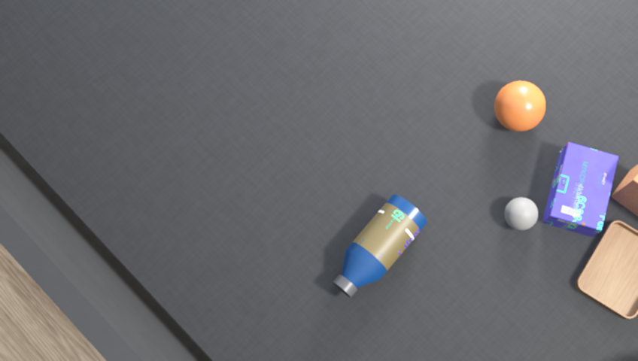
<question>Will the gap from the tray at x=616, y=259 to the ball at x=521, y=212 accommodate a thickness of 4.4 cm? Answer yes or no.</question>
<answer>Yes.</answer>
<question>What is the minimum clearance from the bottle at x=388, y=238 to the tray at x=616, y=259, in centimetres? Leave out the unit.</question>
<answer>20.8</answer>
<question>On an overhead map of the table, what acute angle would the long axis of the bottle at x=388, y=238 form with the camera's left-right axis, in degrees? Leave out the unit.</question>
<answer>50</answer>
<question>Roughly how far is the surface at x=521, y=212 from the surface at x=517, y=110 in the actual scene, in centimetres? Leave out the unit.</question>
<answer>13.2</answer>
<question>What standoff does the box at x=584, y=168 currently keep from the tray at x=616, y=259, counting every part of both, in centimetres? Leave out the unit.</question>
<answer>1.1</answer>
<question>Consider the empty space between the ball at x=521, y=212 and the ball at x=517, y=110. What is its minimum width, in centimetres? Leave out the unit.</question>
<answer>8.9</answer>
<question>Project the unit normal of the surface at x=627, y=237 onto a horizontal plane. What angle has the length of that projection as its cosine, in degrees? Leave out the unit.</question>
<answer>90</answer>
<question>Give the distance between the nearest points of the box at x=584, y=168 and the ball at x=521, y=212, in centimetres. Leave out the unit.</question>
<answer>1.1</answer>
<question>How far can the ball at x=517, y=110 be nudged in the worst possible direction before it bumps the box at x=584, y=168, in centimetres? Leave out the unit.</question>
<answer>4.5</answer>
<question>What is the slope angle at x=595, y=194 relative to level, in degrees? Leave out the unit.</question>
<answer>0</answer>
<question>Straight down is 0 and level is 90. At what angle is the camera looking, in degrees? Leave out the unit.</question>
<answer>14</answer>
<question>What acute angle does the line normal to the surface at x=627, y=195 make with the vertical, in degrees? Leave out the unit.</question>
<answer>90</answer>
